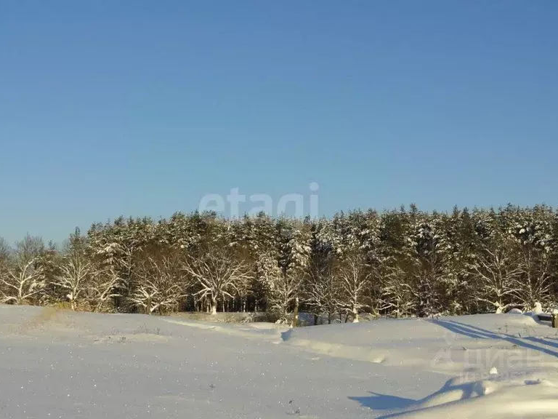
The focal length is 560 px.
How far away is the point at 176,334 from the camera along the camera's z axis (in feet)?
54.3

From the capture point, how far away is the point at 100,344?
528 inches

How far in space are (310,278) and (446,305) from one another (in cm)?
1272

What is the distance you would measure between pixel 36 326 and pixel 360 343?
9092mm

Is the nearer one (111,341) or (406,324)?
(111,341)

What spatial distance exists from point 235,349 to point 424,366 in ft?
15.6

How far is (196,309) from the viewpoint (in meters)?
59.7

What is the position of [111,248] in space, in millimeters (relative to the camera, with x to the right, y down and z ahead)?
(-18050, 4191, 59902)

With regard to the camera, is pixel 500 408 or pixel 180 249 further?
pixel 180 249

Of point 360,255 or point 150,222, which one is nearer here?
point 360,255

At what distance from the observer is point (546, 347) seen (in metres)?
13.3

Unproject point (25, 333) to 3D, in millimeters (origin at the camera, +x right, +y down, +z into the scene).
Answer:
(-6579, 3210, 14324)

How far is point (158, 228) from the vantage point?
63.9 metres

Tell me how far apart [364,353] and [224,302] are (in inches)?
1864

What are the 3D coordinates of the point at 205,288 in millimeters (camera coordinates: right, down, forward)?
(-7229, 7720, 54748)

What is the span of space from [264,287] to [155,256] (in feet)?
37.3

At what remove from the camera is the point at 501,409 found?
5.67 m

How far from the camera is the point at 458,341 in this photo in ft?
49.3

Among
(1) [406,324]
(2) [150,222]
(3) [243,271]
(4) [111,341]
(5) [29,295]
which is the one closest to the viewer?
(4) [111,341]

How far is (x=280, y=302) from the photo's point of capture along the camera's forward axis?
168 feet

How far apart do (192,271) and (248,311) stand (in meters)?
9.95

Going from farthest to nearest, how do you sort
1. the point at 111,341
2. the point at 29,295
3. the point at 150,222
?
the point at 150,222, the point at 29,295, the point at 111,341

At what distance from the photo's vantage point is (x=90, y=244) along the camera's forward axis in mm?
61923
